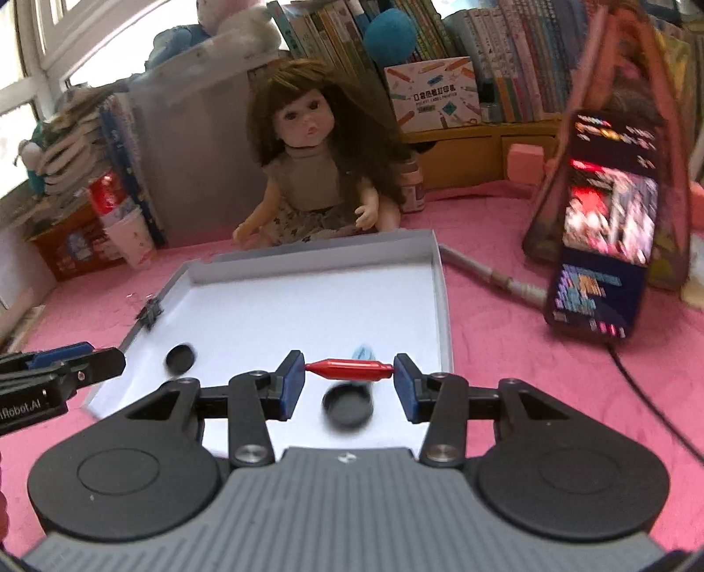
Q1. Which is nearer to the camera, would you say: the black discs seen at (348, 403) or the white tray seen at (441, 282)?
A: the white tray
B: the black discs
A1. B

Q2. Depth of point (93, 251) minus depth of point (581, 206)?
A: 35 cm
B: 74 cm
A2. A

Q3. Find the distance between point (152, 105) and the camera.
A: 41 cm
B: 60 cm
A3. A

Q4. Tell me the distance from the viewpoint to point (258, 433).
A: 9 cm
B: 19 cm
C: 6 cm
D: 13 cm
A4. C

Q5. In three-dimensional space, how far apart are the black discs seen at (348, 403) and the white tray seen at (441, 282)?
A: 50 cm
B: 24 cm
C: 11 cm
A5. C

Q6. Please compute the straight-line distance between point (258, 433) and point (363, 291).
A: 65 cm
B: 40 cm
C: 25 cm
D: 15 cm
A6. C

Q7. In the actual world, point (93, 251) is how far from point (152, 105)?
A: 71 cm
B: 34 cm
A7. B

